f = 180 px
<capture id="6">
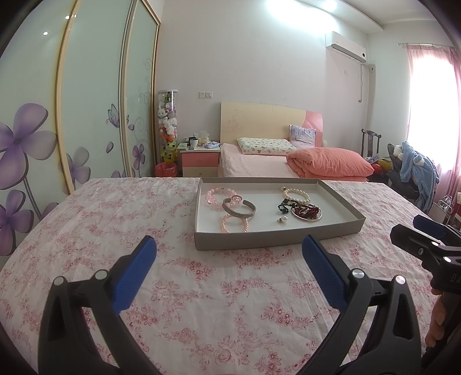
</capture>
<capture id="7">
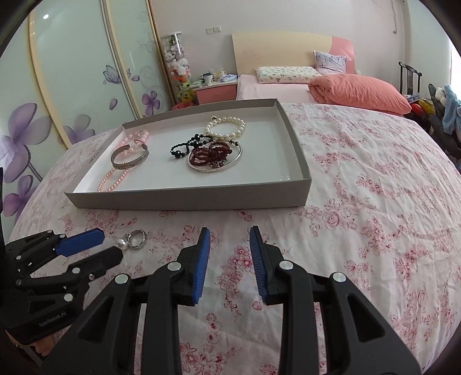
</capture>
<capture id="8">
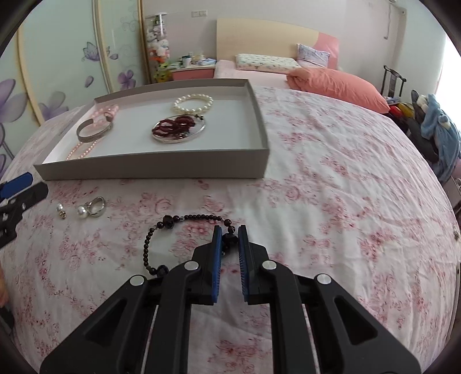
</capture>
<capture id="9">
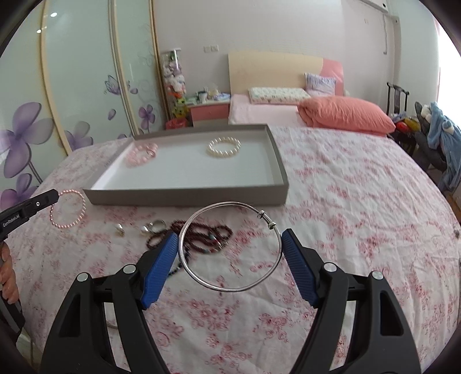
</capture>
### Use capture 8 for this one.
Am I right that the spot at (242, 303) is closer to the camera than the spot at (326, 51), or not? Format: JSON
{"estimate": true}

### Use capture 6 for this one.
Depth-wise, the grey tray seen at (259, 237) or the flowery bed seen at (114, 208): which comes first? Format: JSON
{"estimate": "grey tray"}

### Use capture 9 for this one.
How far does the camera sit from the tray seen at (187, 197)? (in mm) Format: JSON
{"estimate_mm": 219}

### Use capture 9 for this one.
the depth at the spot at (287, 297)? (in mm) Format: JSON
{"estimate_mm": 134}

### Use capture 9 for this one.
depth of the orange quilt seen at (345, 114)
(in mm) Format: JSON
{"estimate_mm": 912}

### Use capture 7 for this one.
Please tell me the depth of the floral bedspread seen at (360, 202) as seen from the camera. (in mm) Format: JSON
{"estimate_mm": 147}

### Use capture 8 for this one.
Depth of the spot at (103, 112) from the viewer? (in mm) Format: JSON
{"estimate_mm": 265}

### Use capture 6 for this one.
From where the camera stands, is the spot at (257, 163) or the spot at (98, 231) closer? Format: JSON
{"estimate": "spot at (98, 231)"}

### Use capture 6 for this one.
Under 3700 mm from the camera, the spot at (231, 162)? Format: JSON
{"estimate": true}

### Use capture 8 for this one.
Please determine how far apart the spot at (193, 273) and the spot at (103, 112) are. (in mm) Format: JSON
{"estimate_mm": 361}

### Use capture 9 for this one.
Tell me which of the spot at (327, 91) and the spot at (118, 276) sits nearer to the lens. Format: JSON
{"estimate": "spot at (118, 276)"}

